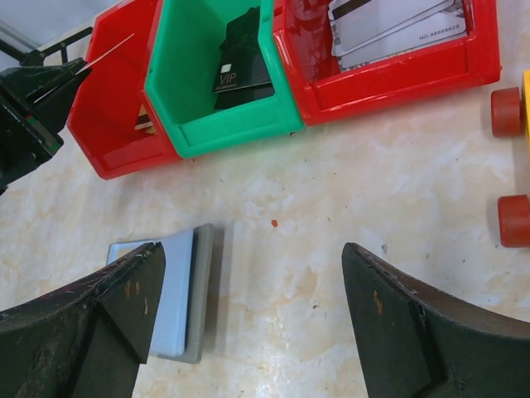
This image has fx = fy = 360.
[INFO] fingertips to the green bin seen at x=204, y=130: 0.172 m
[INFO] the red bin seen at x=449, y=66 left or right of hand: right
